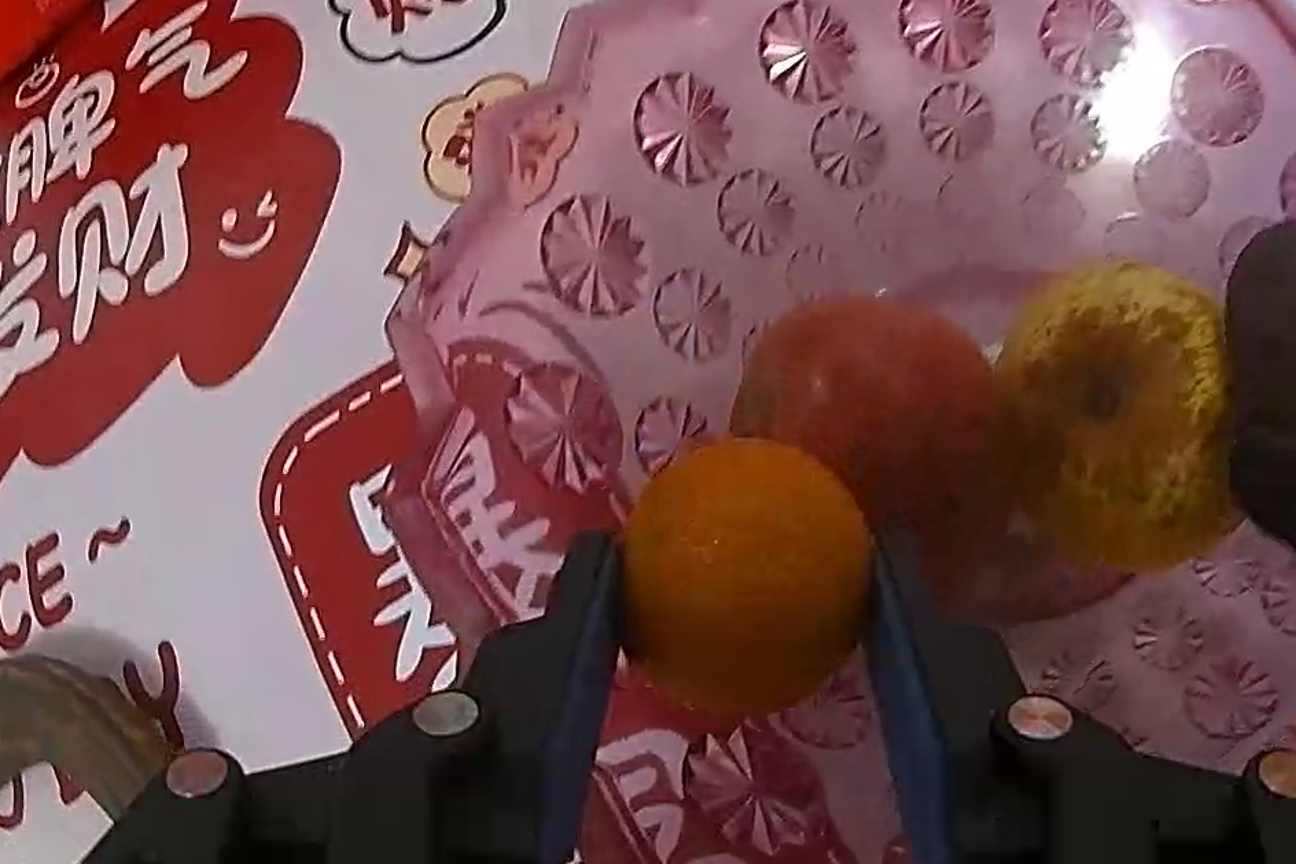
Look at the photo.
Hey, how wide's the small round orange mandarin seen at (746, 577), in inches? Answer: 1.3 inches
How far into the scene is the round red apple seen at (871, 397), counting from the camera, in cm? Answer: 15.6 centimeters
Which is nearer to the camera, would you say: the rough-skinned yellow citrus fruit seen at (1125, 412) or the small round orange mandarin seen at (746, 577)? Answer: the small round orange mandarin
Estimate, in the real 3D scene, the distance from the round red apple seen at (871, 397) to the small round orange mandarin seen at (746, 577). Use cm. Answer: 6.1 centimeters
